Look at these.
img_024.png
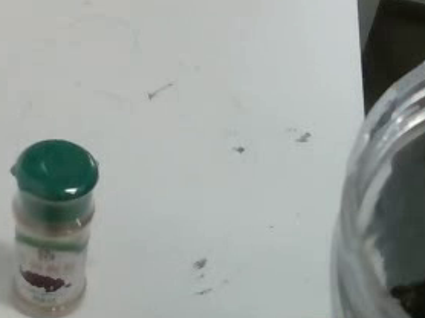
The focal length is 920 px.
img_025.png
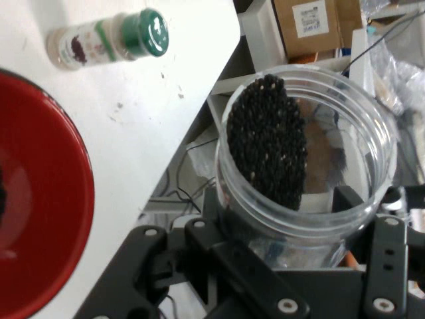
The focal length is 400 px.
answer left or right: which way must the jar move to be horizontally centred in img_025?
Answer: right
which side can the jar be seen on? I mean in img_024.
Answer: left
